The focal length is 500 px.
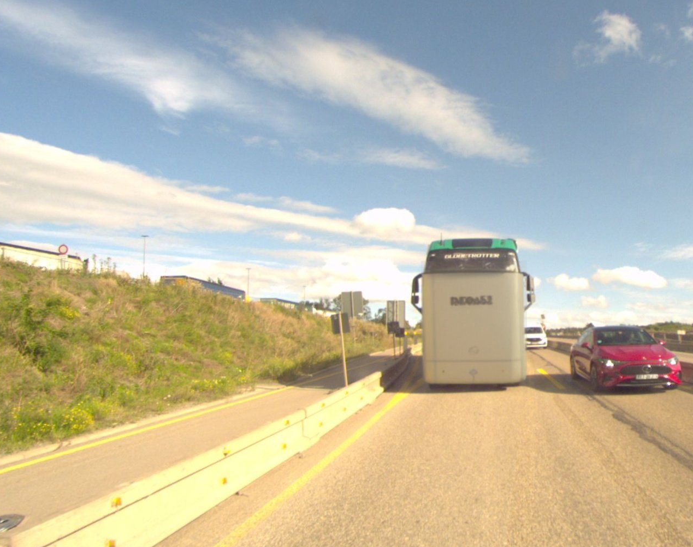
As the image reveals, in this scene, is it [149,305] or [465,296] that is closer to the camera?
[465,296]

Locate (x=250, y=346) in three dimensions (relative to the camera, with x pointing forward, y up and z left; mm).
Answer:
(25486, -3519, 4085)

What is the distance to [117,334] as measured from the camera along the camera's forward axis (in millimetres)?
18259

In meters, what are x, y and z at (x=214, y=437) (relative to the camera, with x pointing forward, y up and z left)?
(8.80, -2.70, 1.99)

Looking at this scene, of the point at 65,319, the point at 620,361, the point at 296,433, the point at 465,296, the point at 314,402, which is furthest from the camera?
the point at 65,319

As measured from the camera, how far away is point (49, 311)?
17101 mm

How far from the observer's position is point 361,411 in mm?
9667

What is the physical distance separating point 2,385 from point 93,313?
667 centimetres

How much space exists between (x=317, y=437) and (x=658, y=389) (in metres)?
8.17

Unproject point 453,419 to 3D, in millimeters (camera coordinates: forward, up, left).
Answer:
(8566, -2594, -1938)

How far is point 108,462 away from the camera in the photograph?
7.63m

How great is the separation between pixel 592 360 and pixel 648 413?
3159 millimetres

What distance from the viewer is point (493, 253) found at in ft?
39.5

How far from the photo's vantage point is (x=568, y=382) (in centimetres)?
1244

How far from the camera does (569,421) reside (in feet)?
24.4

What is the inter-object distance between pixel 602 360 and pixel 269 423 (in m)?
7.11

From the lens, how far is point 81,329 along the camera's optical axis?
1737 centimetres

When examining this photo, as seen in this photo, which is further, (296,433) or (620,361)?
(620,361)

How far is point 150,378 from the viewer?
1363 cm

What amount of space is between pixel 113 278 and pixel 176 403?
42.2 feet

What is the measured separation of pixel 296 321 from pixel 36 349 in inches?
868

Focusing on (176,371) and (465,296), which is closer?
(465,296)

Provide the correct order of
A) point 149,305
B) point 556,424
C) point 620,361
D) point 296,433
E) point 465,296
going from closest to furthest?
point 296,433, point 556,424, point 620,361, point 465,296, point 149,305
